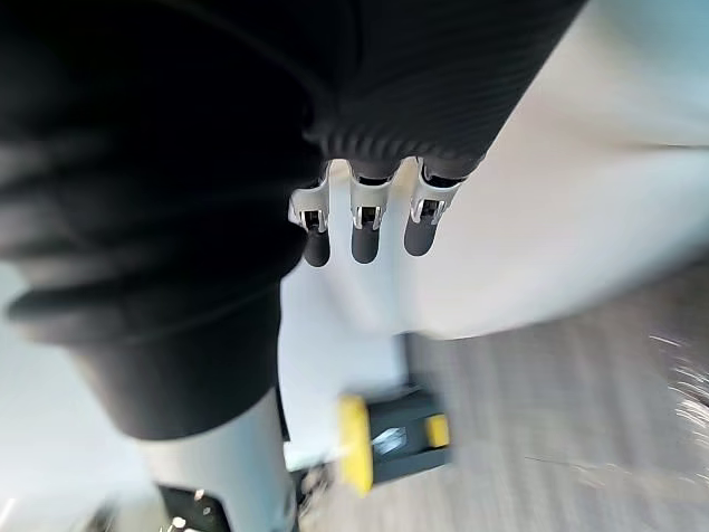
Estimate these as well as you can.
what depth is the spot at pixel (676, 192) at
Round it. Looking through the camera, the spot at pixel (676, 192) is about 0.40 m away.
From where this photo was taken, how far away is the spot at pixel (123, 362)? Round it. The depth of the spot at pixel (123, 362) is 0.06 m.
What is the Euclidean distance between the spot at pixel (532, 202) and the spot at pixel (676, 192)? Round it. Going straight from the spot at pixel (532, 202) to the spot at pixel (676, 192) covers 0.15 m.
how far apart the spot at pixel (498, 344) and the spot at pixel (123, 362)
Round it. The vector from the spot at pixel (498, 344) to the spot at pixel (123, 362) has a length of 1.20 m.
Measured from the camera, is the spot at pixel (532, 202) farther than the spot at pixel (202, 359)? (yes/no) yes
